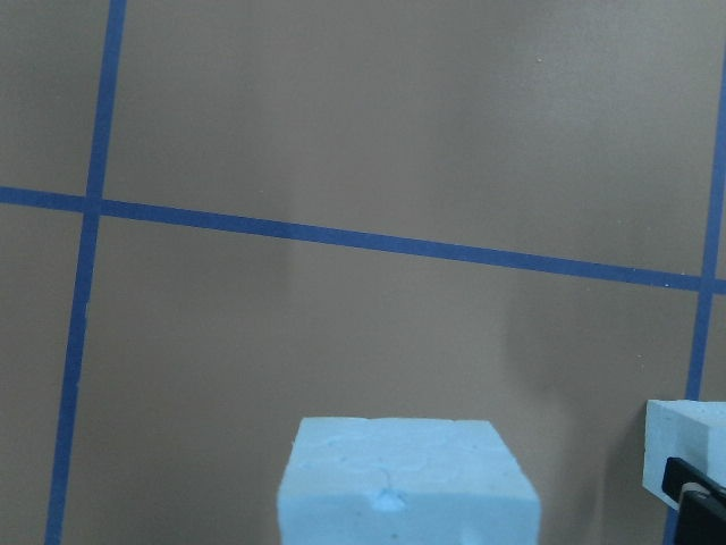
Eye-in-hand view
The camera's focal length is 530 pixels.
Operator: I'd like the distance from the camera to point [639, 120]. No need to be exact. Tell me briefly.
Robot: Maybe 35 cm.
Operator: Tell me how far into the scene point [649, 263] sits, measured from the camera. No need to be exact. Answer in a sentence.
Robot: That's 35 cm.
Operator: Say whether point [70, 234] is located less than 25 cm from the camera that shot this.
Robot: no
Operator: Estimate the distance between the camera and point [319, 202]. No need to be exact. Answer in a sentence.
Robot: Its depth is about 33 cm.
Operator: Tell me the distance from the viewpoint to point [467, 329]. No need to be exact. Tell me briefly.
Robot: Around 34 cm.
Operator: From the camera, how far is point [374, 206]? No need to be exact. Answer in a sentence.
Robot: It's about 34 cm away.
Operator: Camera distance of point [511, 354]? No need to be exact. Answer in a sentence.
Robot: It's 34 cm away.
